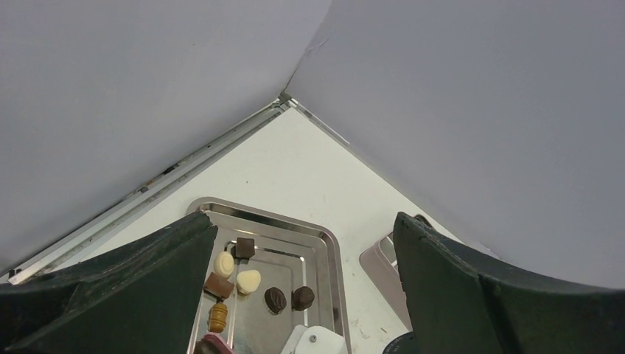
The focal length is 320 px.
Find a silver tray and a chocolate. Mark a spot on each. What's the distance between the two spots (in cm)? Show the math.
Silver tray: pixel (295, 261), depth ≈ 51.0 cm
Chocolate: pixel (274, 295), depth ≈ 44.6 cm
Gap across the image ≈ 4.2 cm
Depth gap = 51.0 − 44.6 = 6.4 cm
Total distance = √(gap across the image² + depth gap²) = √(4.2² + 6.4²) = 7.7 cm
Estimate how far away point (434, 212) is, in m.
0.79
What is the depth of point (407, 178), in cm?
79.7
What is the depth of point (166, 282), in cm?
10.2
